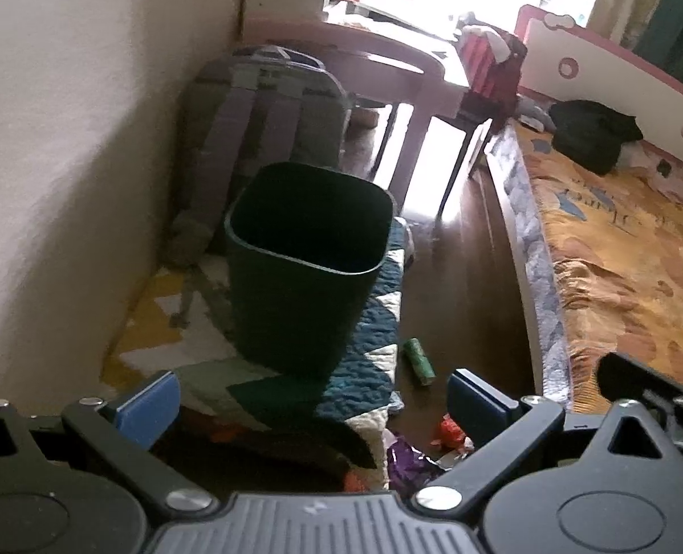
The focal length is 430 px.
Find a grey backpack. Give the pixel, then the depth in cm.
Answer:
(262, 121), 70.9 cm

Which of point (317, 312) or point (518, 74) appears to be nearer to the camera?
point (317, 312)

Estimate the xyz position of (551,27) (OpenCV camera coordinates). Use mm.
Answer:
(1014, -1172, 1586)

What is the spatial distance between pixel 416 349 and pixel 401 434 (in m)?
0.259

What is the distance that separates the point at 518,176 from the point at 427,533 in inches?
63.26

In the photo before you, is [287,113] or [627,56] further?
[627,56]

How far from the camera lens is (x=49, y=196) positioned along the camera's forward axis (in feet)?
1.415

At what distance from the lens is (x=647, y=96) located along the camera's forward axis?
1.647 m

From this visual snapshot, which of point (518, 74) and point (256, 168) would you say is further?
point (518, 74)

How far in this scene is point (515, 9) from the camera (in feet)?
5.512

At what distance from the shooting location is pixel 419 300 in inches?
55.70

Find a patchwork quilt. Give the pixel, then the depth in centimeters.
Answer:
[370, 349], 78.4 centimeters

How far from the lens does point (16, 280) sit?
397 mm

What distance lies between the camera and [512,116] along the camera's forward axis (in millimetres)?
1707

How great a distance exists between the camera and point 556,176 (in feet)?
4.606

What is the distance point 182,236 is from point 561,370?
904mm

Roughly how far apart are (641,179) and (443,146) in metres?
1.054

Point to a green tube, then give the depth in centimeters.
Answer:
(420, 361), 118.5 centimeters

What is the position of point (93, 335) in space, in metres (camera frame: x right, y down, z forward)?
(-0.405, 0.098, 0.613)

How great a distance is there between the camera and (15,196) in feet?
1.202
